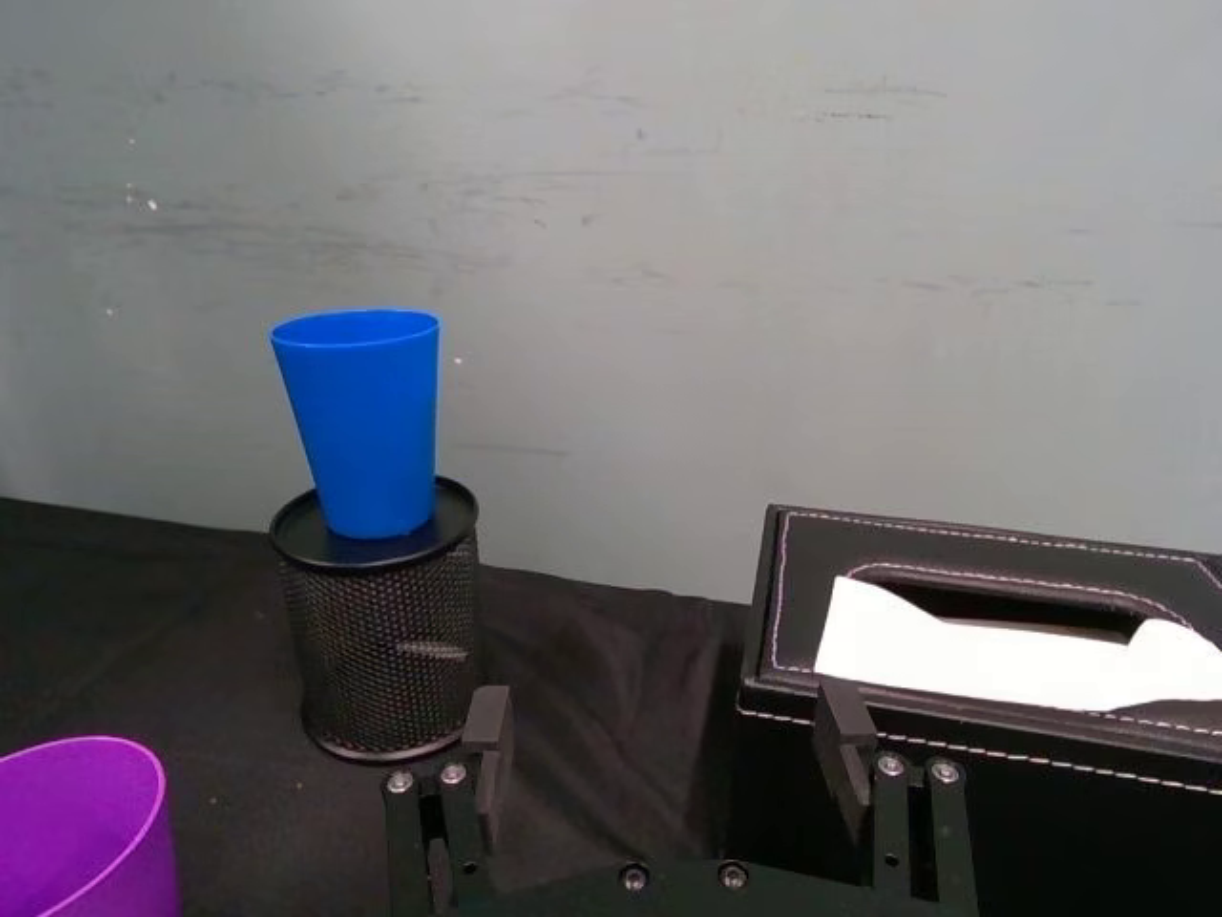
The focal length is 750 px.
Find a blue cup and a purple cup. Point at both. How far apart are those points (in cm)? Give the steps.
Blue cup: at (358, 371), depth ≈ 26.8 cm
Purple cup: at (86, 851), depth ≈ 22.2 cm
Gap across the image ≈ 16.2 cm
Depth gap = 26.8 - 22.2 = 4.6 cm
Total distance = sqrt(gap across the image^2 + depth gap^2) = sqrt(16.2^2 + 4.6^2) = 16.8 cm
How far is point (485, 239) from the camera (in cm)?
69.2
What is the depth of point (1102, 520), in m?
0.665
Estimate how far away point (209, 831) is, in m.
0.283
